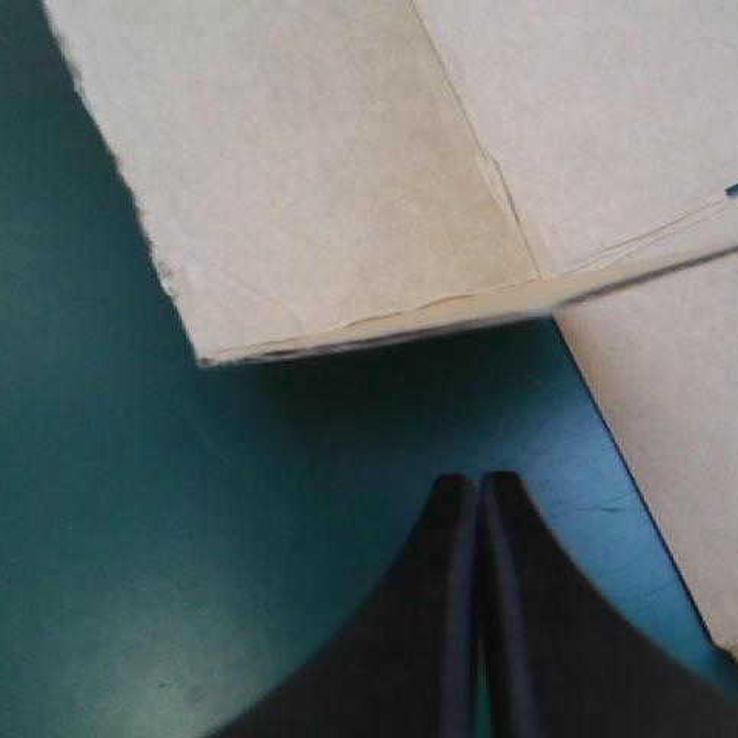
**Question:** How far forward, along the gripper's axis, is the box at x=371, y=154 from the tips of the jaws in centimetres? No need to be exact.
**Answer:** 11 centimeters

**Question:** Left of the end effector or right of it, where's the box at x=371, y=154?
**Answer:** left

